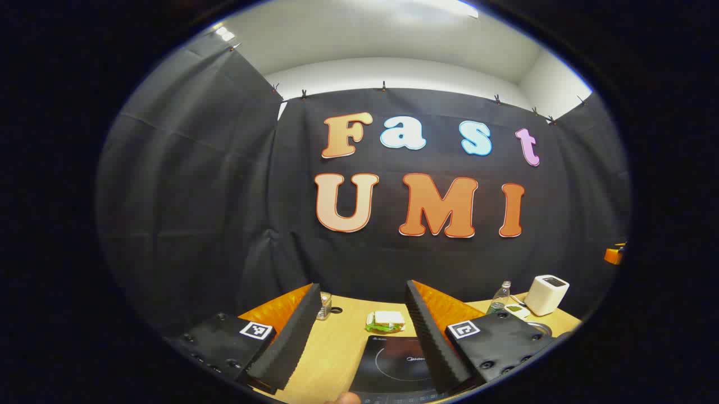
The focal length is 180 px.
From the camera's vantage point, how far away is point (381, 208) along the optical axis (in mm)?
808

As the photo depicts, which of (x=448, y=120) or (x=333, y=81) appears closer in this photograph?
(x=448, y=120)

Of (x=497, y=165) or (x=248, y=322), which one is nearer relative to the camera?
(x=248, y=322)

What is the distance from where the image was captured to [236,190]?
0.636 meters

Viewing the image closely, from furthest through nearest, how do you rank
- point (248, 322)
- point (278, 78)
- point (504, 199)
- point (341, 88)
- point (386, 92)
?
point (278, 78) > point (341, 88) > point (386, 92) > point (504, 199) > point (248, 322)

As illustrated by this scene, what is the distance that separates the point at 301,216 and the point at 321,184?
0.214 meters

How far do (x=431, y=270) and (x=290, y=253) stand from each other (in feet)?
2.340

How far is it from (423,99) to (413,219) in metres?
0.796

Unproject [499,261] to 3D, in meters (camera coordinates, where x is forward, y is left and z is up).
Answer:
(0.655, -0.701, -0.323)

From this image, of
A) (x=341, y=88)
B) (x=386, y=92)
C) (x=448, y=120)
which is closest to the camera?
(x=448, y=120)

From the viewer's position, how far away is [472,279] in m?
0.679

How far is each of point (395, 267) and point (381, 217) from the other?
10.82 inches

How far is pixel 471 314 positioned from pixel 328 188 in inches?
33.32

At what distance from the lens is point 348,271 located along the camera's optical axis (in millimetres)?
815

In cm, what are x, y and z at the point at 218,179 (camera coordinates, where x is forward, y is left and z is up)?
(53.1, 54.8, 11.1)

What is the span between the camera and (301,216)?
0.903 meters

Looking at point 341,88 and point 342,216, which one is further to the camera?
point 341,88

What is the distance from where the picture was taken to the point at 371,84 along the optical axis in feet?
3.179

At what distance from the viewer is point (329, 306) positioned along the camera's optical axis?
55.8 cm

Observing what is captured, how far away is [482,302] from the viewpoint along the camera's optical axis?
56.2 cm

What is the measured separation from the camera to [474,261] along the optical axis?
2.263 ft

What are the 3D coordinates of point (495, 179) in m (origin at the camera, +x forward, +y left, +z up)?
(0.703, -0.681, 0.144)

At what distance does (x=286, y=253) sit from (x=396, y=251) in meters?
0.563
